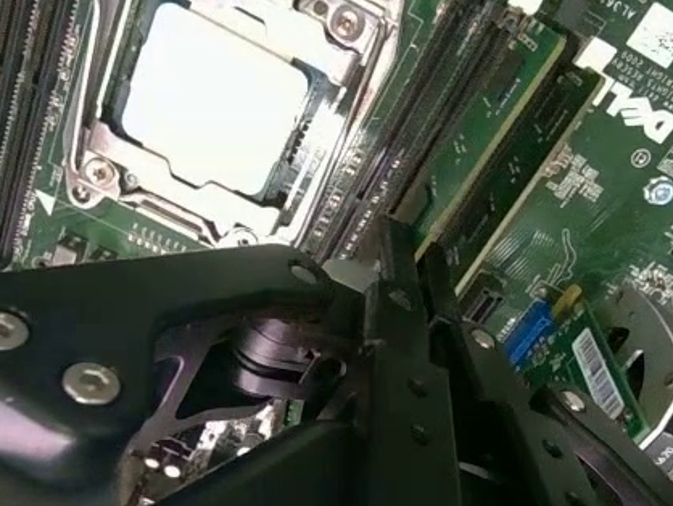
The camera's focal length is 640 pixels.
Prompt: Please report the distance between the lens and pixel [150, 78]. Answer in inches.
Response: Around 6.8 in.

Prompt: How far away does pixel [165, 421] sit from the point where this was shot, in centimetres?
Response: Around 9.4 cm.

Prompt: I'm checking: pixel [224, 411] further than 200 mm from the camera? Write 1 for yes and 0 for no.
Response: 0

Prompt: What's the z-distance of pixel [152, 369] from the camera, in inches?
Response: Around 3.0 in.

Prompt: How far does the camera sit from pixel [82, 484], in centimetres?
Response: Around 6.8 cm.

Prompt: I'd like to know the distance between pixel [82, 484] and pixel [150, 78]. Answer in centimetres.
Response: Around 13.0 cm.

